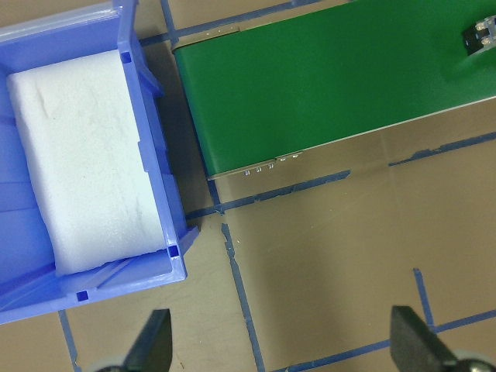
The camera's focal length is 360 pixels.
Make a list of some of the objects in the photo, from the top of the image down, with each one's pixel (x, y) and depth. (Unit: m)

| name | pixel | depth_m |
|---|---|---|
| green conveyor belt | [255, 95] | 0.416 |
| white foam pad | [76, 123] | 0.451 |
| blue plastic bin | [29, 287] | 0.405 |

